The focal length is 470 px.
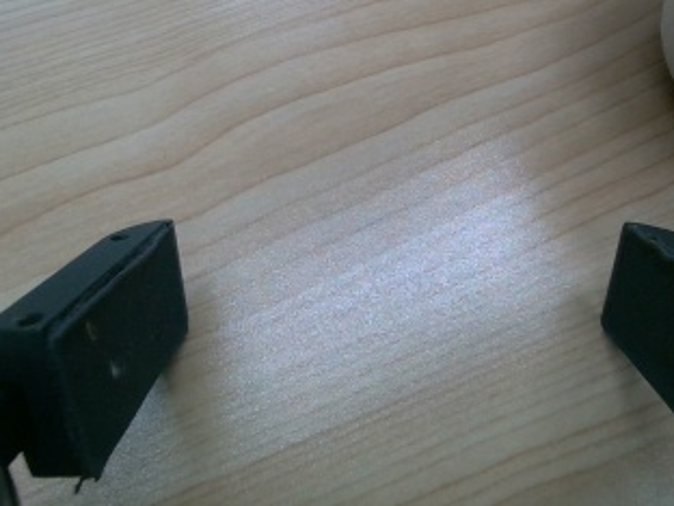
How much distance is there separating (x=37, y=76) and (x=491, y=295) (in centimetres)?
13.2

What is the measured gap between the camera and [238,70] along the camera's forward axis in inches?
5.12

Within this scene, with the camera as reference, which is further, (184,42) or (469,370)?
(184,42)

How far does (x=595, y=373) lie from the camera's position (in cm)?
9.4

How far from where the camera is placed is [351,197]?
0.113 meters

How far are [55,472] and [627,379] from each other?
102 mm

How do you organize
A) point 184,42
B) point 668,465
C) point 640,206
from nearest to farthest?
point 668,465
point 640,206
point 184,42

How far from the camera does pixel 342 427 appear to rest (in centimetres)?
9.2

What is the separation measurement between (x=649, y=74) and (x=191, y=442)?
14.8 centimetres

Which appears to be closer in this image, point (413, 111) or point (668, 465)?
point (668, 465)

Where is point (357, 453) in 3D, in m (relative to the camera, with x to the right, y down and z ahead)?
(0.004, 0.039, 0.091)

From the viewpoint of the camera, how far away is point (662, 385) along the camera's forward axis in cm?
7.6

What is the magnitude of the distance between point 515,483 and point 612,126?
0.302 ft

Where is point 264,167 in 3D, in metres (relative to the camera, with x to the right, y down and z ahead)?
(-0.018, -0.021, 0.117)

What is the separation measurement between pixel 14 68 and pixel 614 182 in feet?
0.530

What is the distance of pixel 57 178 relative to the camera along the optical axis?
0.118 metres

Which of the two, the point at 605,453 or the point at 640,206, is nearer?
the point at 605,453

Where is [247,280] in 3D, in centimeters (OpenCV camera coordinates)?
(-2.0, 0.6, 10.5)

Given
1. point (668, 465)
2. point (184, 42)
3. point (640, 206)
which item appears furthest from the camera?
point (184, 42)

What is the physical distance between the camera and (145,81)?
0.129 meters

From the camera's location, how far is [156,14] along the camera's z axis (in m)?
0.139

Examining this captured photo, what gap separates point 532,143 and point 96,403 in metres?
0.109

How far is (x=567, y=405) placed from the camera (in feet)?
0.302
